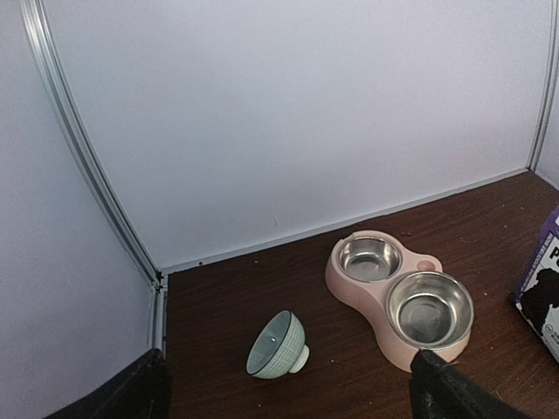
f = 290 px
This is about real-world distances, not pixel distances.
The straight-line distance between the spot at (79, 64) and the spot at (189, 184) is 31.3 centimetres.
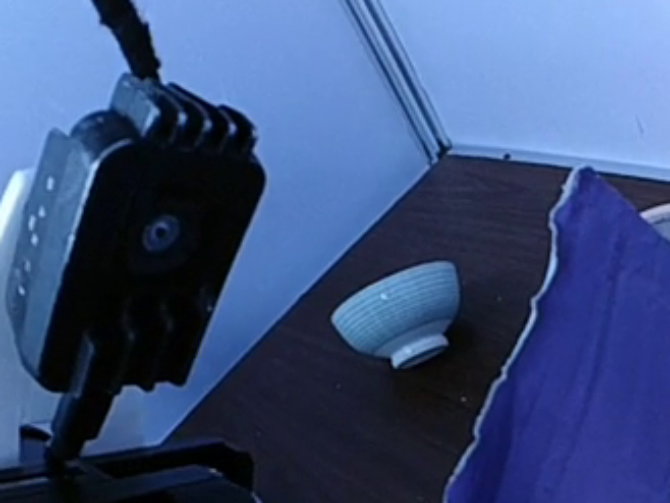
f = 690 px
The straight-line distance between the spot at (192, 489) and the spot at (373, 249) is 62.9 centimetres.
